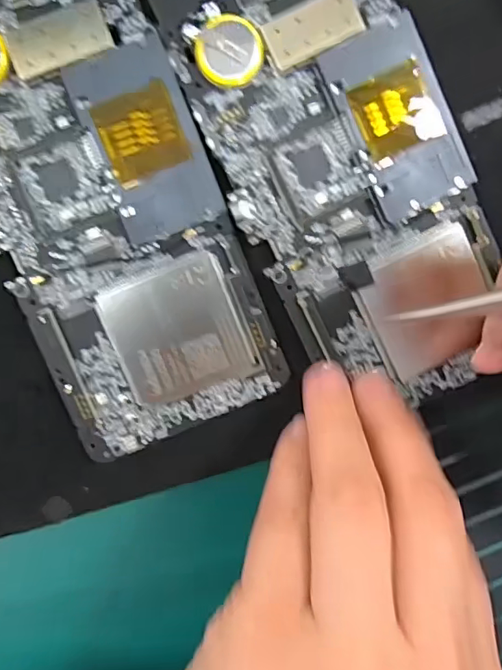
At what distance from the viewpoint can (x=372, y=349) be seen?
0.587 ft

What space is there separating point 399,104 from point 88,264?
111mm

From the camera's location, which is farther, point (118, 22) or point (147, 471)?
point (147, 471)

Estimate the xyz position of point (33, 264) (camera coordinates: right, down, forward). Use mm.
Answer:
(-69, -22, 158)

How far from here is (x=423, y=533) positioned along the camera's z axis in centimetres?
13.1

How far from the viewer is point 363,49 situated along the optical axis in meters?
0.164

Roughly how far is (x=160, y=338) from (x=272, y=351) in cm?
3.8

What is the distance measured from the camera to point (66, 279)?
0.525ft

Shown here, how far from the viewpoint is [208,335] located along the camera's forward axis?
0.167 m

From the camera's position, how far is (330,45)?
0.161 metres

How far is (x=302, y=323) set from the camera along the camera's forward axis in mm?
176

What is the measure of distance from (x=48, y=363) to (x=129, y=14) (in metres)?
0.111

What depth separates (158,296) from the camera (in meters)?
0.164

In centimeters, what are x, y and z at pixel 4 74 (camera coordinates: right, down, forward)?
(-7.4, -7.8, 14.8)

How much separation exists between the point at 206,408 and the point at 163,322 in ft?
0.106

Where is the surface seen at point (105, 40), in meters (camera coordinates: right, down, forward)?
(-0.044, -0.089, 0.151)

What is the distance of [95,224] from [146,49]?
0.179 ft

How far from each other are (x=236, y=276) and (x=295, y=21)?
0.079 m

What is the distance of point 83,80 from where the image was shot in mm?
151
